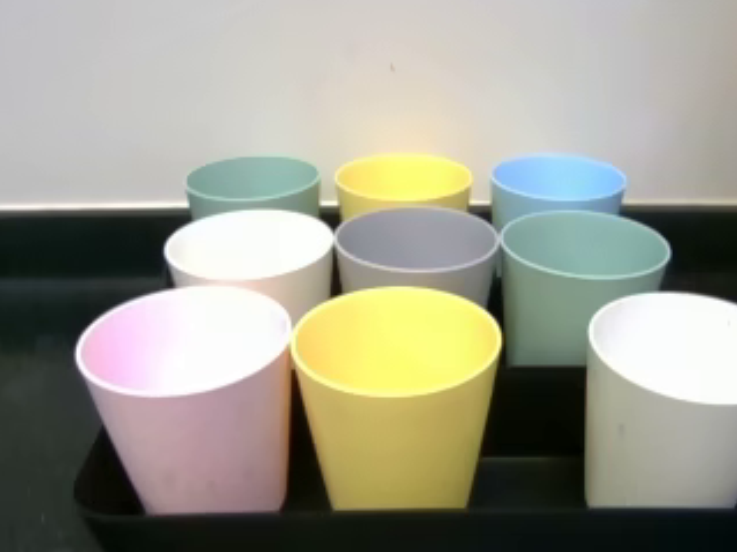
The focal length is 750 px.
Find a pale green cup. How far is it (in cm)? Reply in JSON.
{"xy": [583, 255], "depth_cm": 36.9}
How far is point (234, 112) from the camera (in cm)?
45.0
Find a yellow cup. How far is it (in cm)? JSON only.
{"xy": [398, 345], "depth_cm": 30.5}
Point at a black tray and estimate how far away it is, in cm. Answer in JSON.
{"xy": [527, 536], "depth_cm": 26.9}
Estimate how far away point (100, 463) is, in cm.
28.4
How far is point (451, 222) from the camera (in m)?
0.365
